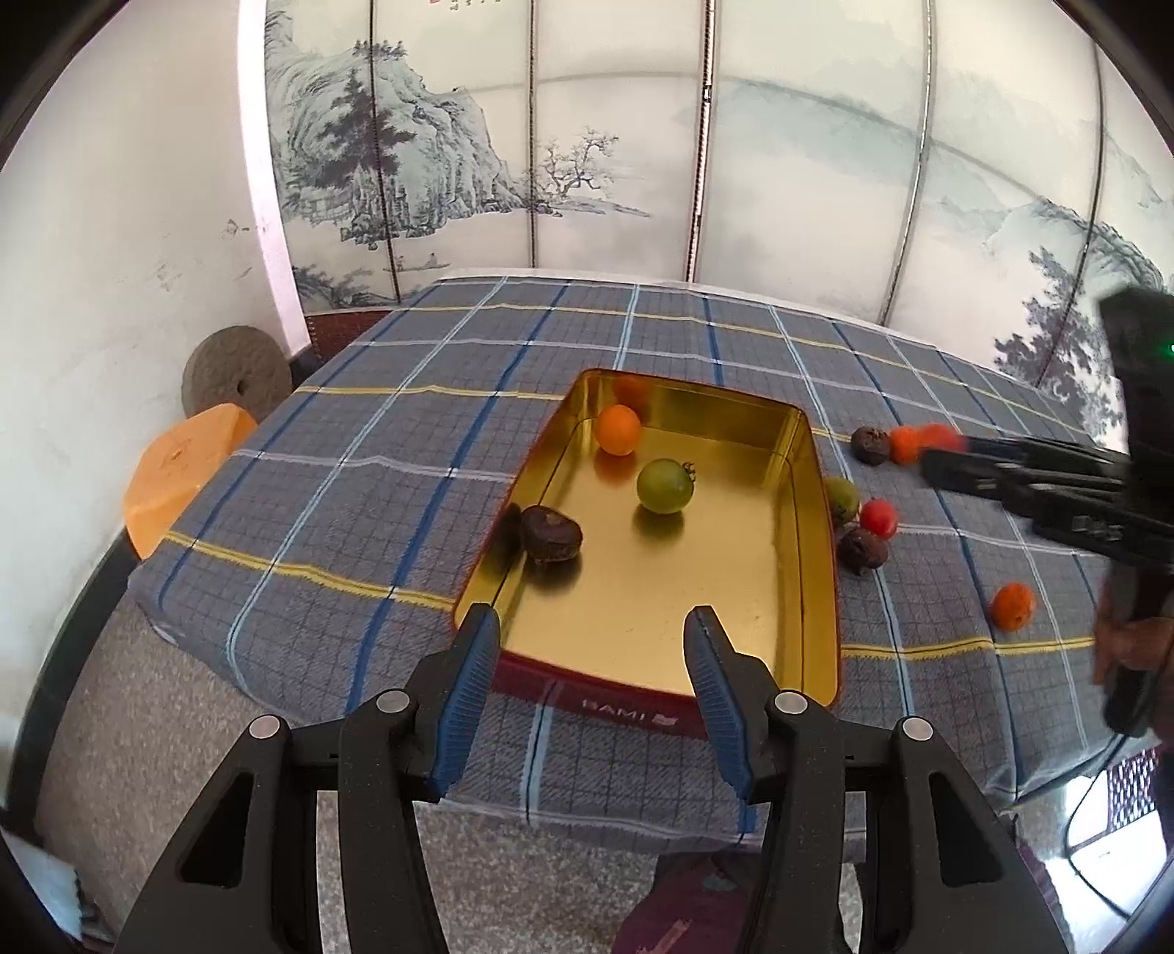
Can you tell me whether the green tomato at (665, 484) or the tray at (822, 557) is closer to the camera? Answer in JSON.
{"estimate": "tray"}
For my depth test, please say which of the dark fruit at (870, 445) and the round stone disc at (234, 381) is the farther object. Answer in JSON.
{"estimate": "round stone disc"}
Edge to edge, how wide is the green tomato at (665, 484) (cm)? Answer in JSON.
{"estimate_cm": 3.7}
